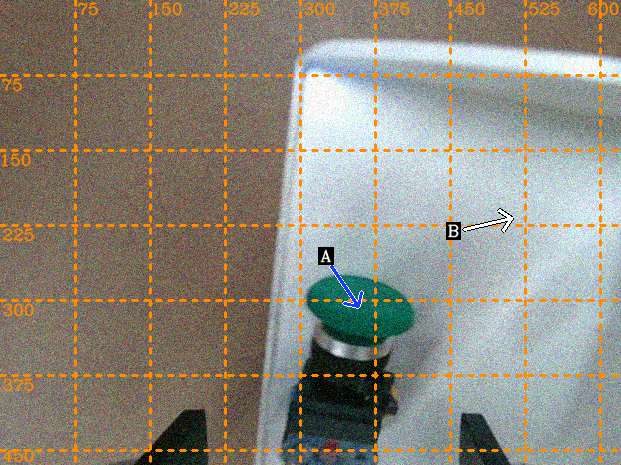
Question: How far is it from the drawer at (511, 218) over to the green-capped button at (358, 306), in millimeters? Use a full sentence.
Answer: The direct distance between the drawer at (511, 218) and the green-capped button at (358, 306) works out to 62 mm.

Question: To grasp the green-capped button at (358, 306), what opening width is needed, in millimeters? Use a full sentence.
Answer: The real-world width of the green-capped button at (358, 306) is close to 25 mm.

